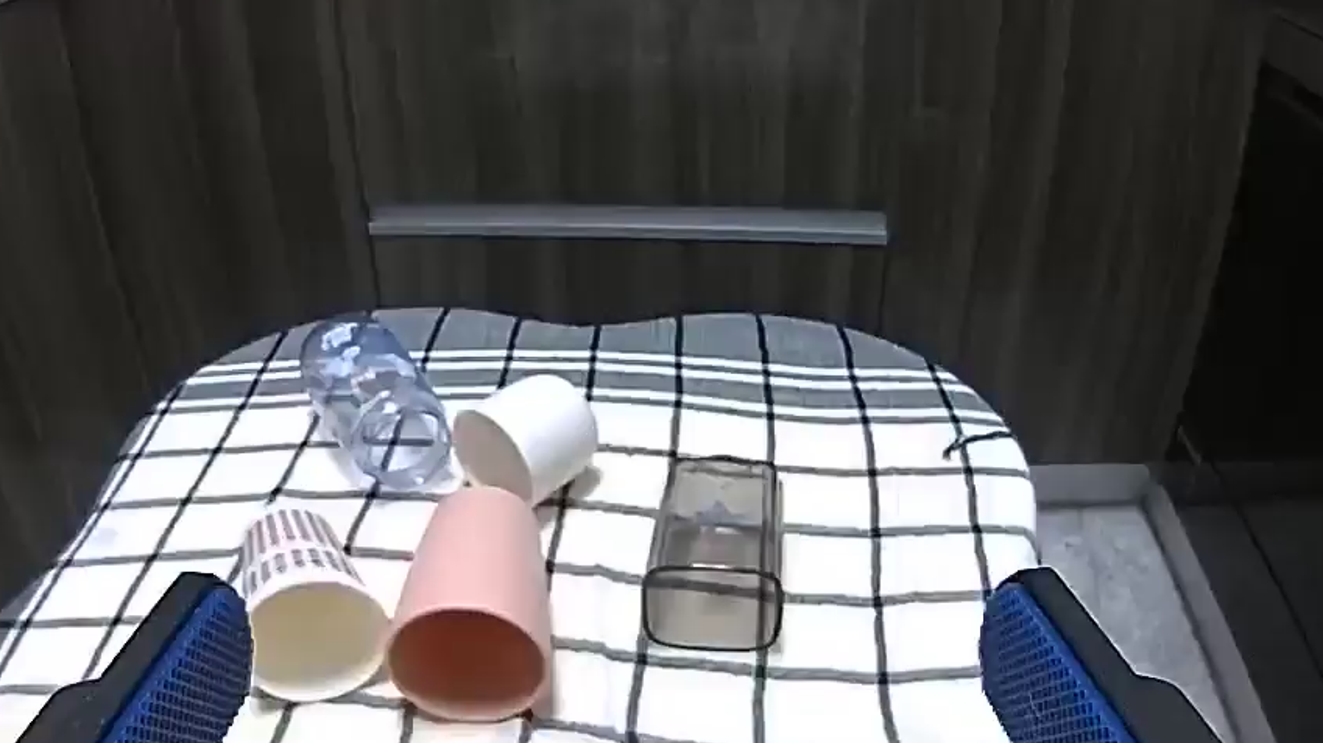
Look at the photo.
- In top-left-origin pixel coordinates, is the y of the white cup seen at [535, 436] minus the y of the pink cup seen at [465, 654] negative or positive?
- Negative.
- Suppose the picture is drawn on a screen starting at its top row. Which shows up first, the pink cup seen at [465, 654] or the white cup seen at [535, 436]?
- The white cup.
